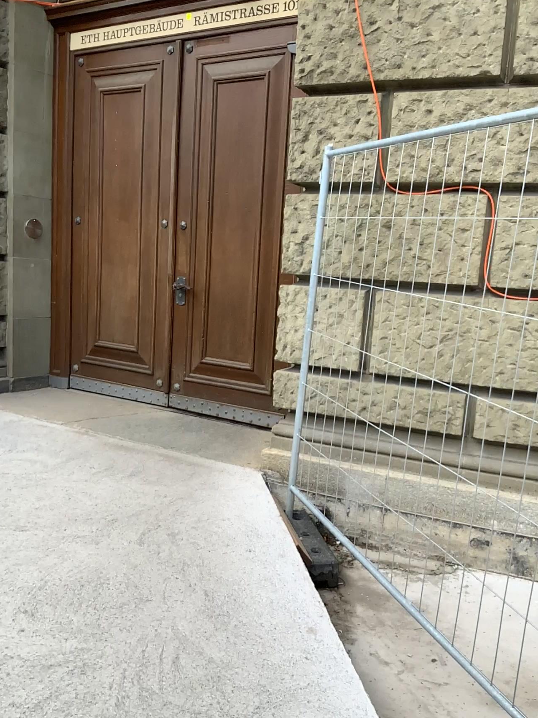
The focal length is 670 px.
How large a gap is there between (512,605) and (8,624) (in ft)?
7.28

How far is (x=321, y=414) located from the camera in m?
3.81

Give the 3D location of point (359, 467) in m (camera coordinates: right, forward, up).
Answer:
(0.51, 3.74, -0.61)

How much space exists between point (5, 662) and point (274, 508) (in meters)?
1.61

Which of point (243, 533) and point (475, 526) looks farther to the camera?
point (475, 526)

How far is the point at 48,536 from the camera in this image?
3.04m

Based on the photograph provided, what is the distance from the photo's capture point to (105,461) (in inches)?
159

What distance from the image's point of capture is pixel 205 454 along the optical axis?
4.19 meters

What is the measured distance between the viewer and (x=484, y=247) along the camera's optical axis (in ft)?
9.96

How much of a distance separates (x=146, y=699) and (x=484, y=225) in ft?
7.65

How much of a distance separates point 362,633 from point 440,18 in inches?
116

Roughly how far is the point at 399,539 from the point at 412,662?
1038 mm

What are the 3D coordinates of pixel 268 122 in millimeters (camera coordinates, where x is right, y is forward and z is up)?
(-4, 4682, 1645)

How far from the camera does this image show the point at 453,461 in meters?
3.56

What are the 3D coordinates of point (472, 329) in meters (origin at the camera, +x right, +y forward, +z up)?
(1.03, 3.39, 0.15)

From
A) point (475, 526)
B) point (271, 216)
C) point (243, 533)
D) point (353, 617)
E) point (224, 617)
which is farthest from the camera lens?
point (271, 216)

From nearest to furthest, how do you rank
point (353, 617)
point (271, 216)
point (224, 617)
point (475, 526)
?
point (224, 617)
point (353, 617)
point (475, 526)
point (271, 216)

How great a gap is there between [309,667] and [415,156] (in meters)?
2.45

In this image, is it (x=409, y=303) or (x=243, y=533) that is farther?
(x=409, y=303)

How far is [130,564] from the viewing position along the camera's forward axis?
9.26 ft

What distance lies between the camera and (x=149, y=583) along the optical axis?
2.68 metres

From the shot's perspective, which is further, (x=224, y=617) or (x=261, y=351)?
(x=261, y=351)

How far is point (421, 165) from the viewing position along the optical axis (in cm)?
341
